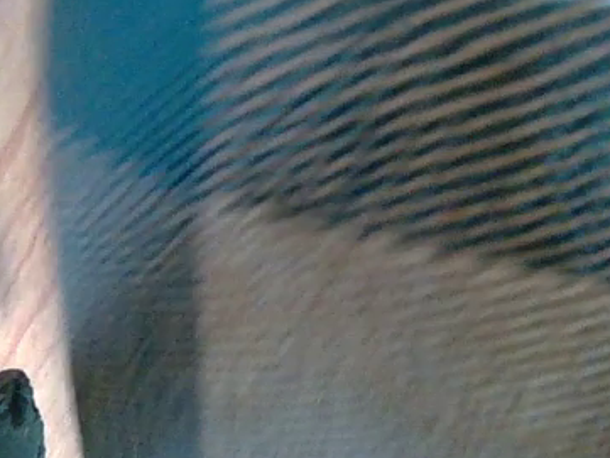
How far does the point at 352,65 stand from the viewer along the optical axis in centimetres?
5.4

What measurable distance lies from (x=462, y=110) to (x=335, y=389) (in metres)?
0.029

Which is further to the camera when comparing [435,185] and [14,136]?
[14,136]

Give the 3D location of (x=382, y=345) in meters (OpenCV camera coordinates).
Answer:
(0.007, 0.011, 0.062)

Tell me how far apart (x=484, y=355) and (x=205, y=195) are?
29 mm

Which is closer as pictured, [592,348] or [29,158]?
[592,348]

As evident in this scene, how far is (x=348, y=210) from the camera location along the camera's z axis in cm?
5.8

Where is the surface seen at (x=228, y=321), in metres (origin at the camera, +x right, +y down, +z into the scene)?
(-0.007, 0.009, 0.065)

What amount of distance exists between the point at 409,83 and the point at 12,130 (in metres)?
0.058

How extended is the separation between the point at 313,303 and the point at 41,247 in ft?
0.179

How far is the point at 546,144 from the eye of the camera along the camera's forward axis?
0.054m

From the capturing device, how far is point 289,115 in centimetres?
5.6

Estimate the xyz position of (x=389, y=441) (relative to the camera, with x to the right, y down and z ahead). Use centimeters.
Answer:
(0.8, 2.0, 6.5)

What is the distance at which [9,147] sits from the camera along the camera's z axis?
88 millimetres

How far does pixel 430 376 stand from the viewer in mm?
62

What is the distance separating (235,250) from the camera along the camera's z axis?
0.203 ft

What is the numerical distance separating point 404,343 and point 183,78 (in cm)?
3.1

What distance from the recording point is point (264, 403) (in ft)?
0.219

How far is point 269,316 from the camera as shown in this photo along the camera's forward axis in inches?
2.49

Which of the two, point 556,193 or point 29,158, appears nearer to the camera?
point 556,193

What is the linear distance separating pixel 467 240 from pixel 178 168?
0.027 m
